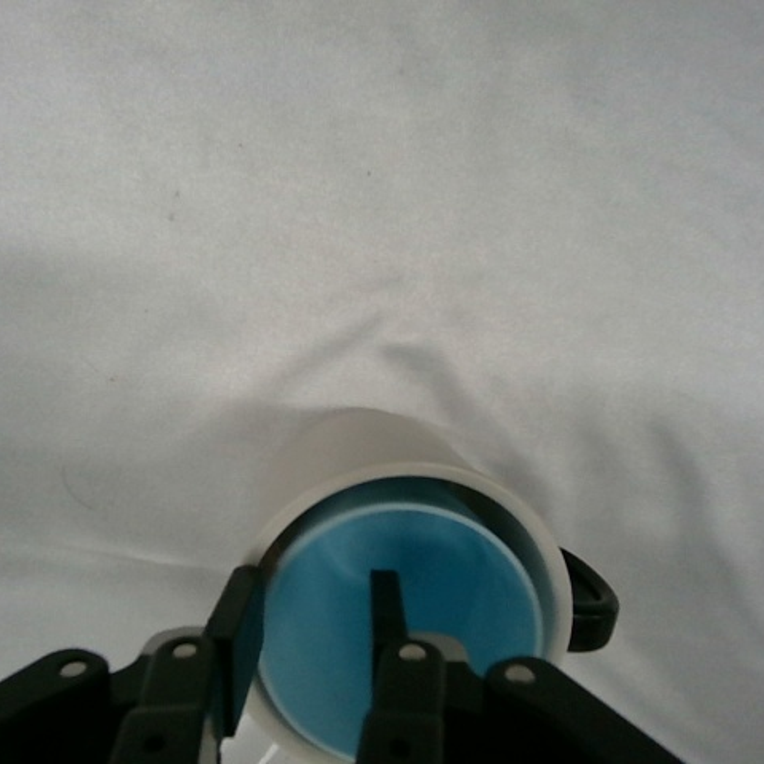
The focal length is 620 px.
**How should I move, left or right, to get my gripper in line with the cloth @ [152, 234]?**
Left

**How should I move, left or right, to get my gripper in line with the dark handle @ [597, 605]?**
Right

**What up/down adjustment of the end effector, in its own frame, centers it on the cloth?**
Up 11.2 cm

**how far away is the cloth from the camera in this shot**
22.0 cm

**Robot, how far forward along the tool axis is the dark handle @ [597, 605] from your fingertips?**
4.6 cm

